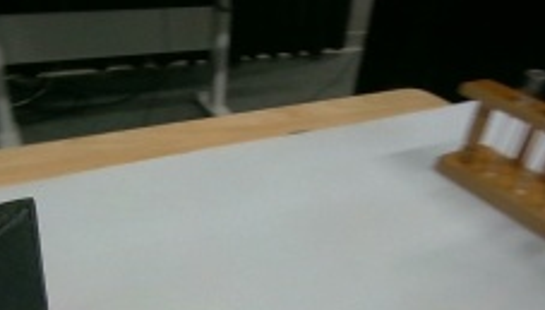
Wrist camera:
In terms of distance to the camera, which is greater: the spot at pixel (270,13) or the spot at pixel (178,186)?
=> The spot at pixel (270,13), it's more distant.
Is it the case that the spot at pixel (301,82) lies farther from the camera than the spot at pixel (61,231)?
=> Yes.
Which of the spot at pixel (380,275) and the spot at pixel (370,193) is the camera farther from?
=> Probably the spot at pixel (370,193).
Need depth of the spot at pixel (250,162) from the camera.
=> The spot at pixel (250,162) sits about 46.3 cm away.
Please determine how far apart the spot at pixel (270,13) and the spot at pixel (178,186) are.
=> Just about 216.5 cm.
